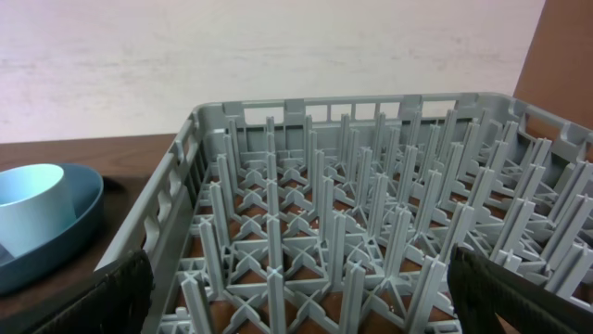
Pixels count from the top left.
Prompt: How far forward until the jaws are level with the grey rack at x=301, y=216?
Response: It's 0.221 m.

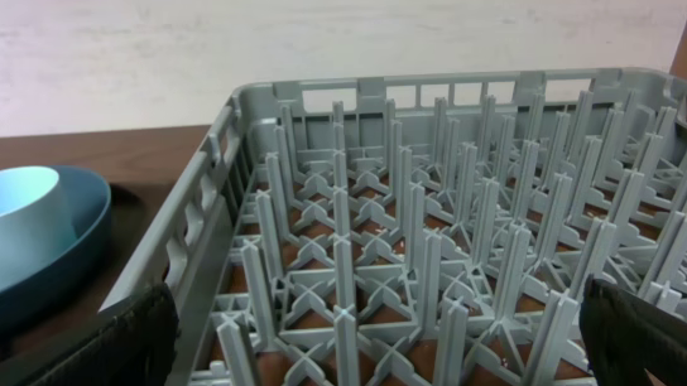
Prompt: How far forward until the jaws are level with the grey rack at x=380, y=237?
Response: It's 0.219 m.

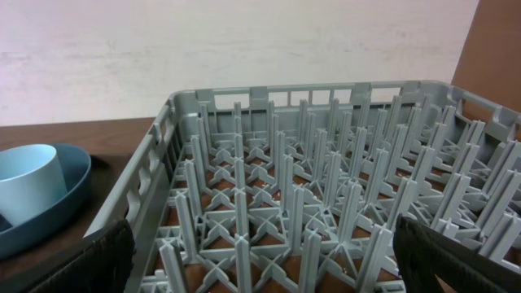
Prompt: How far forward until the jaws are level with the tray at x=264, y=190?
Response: It's 0.220 m.

